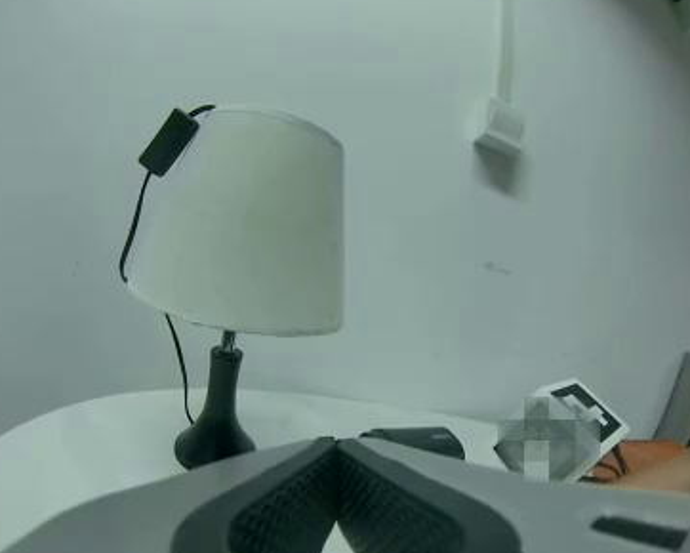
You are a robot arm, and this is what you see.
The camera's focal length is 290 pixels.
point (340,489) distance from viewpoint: 9 cm
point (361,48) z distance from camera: 48 cm
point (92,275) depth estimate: 46 cm
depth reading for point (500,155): 51 cm
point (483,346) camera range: 54 cm
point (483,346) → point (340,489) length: 53 cm
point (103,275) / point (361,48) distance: 65 cm
